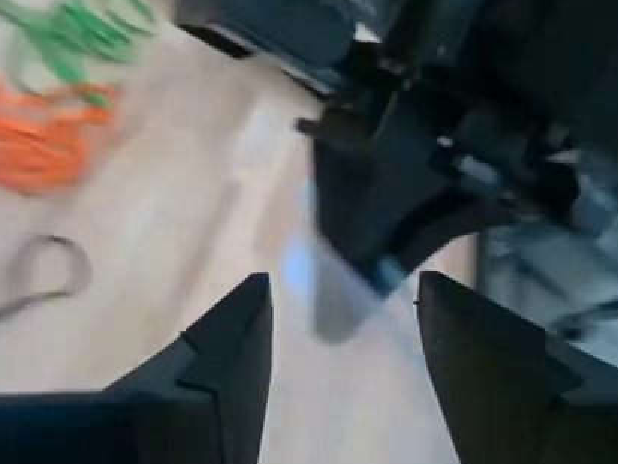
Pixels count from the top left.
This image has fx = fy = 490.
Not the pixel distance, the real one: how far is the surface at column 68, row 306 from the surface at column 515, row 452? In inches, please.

Roughly 12.4 inches.

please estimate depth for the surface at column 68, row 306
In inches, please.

Roughly 12.6 inches.

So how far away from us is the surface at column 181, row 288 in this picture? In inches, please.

Roughly 14.7 inches.

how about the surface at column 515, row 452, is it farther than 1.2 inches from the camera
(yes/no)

Yes.

